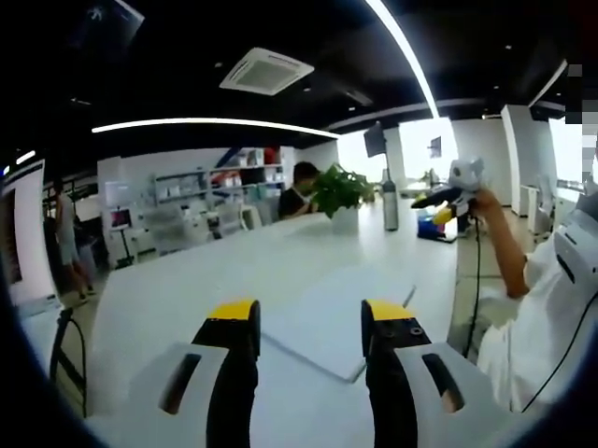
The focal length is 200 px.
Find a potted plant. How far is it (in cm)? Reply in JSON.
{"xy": [339, 189], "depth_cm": 91.9}
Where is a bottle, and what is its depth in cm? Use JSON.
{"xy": [389, 189], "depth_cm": 85.5}
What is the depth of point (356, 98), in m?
3.946
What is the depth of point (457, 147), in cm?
390.9
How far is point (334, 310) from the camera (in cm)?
37.5
